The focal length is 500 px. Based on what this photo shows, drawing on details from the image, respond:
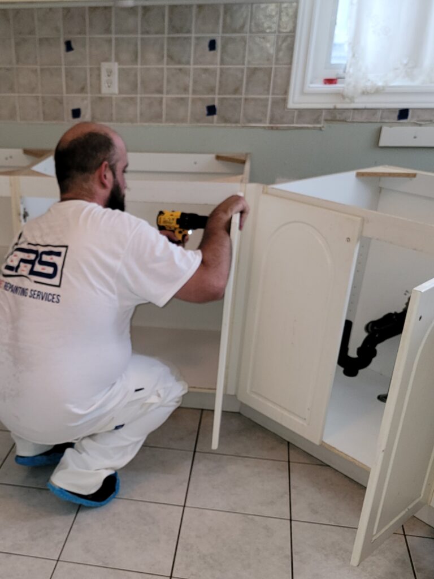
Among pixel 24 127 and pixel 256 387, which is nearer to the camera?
pixel 256 387

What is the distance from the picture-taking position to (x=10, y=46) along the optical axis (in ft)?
6.56

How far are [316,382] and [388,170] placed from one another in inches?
33.7

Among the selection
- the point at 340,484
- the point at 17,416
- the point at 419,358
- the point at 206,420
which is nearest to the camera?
the point at 419,358

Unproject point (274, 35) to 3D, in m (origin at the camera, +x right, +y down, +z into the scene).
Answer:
(0.22, -0.96, 1.88)

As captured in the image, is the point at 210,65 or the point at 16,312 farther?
the point at 210,65

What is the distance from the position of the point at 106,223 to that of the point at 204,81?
1064mm

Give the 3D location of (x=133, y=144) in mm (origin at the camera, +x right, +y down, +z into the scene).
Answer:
(-354, -611, 2090)

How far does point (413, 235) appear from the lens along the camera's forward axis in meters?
1.20

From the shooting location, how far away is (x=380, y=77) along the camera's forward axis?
1.84 metres

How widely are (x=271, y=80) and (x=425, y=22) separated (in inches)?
22.3

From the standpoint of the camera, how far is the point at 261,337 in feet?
5.29

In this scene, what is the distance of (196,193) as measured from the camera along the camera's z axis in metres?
1.49

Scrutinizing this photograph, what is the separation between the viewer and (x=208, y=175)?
208 cm

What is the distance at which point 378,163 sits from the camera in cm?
200

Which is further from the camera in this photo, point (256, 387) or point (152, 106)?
point (152, 106)

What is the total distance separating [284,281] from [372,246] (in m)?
0.58

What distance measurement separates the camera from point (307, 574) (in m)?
1.24

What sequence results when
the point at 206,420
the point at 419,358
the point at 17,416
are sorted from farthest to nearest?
1. the point at 206,420
2. the point at 17,416
3. the point at 419,358

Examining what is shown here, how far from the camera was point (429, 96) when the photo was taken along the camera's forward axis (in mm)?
1854

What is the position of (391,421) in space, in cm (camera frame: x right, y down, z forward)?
(36, 28, 104)

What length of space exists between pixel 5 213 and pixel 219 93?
3.47ft

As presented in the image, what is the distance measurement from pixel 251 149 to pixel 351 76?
1.53ft
